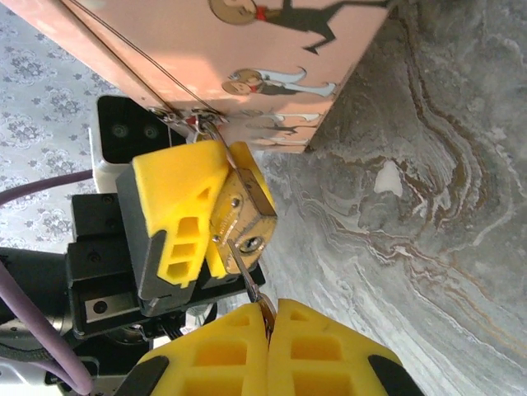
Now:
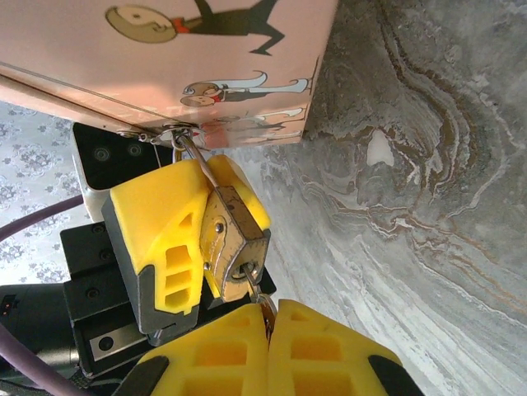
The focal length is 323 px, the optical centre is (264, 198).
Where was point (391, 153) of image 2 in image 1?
[400, 184]
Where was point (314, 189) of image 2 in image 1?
[313, 206]
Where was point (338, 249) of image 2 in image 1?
[330, 267]
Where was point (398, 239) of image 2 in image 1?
[396, 266]
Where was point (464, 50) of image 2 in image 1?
[487, 104]
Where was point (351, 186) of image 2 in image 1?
[354, 208]
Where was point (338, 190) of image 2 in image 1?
[340, 211]
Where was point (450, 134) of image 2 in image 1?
[462, 176]
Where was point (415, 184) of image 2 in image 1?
[420, 216]
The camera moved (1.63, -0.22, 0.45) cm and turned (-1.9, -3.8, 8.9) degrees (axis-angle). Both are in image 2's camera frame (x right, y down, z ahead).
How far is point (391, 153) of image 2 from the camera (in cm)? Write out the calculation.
In image 1: (400, 184)
Lens distortion: small
With the camera's turn undone = (400, 184) rotated by (1.9, 3.8, -8.9) degrees = (422, 149)
Disparity in x = 422 - 391 = 31 px
Pixels from centre = 422 - 264 = 158 px
Depth = (focal length · move right - pixels from centre · move ahead) / disparity = (323 · 1.63 - 158 · 0.45) / 31 = (526.49 - 71.1) / 31 = 455.39 / 31 = 14.7 cm
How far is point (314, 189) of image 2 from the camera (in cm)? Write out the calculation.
In image 1: (313, 206)
Lens distortion: small
With the camera's turn undone = (313, 206) rotated by (1.9, 3.8, -8.9) degrees = (335, 186)
Disparity in x = 335 - 314 = 21 px
Pixels from centre = 335 - 264 = 71 px
Depth = (focal length · move right - pixels from centre · move ahead) / disparity = (323 · 1.63 - 71 · 0.45) / 21 = (526.49 - 31.95) / 21 = 494.54 / 21 = 23.5 cm
